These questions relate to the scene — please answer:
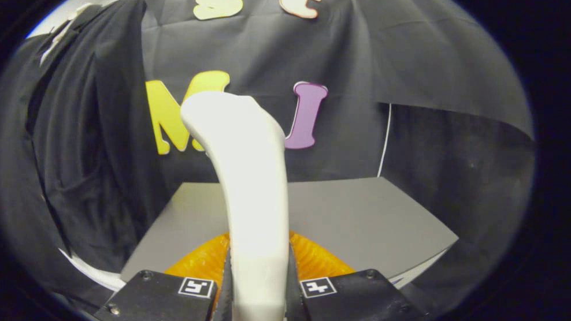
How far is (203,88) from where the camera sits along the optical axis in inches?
20.78

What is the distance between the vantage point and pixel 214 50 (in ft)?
1.641

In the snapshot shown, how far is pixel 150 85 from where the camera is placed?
468mm

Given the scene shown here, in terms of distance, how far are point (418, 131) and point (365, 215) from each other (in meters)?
0.475

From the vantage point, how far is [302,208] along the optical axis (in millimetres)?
346

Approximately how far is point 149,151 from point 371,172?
82.7 cm

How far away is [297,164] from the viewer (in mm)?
781

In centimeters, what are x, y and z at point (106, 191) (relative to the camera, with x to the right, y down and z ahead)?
(-24.2, 4.9, 16.7)

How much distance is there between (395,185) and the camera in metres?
0.705

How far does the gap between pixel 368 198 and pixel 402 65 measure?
1.760 feet

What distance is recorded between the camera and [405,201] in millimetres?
373

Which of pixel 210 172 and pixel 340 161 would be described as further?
pixel 340 161

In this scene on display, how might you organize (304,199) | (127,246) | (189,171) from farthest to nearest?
(189,171) → (304,199) → (127,246)

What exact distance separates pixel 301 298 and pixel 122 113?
0.285 metres

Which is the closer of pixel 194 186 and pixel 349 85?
pixel 194 186

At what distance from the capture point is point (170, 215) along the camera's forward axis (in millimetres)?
282

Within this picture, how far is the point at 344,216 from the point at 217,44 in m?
0.681

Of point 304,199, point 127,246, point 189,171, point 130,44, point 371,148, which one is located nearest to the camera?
point 130,44

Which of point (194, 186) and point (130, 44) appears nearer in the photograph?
point (130, 44)

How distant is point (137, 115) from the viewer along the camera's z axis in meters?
0.198

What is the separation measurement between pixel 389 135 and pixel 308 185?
20.59 inches

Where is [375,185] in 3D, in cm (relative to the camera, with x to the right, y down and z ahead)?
(23.4, 7.2, 44.8)

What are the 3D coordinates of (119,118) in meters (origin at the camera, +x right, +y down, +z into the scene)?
(-0.213, -0.066, 0.171)
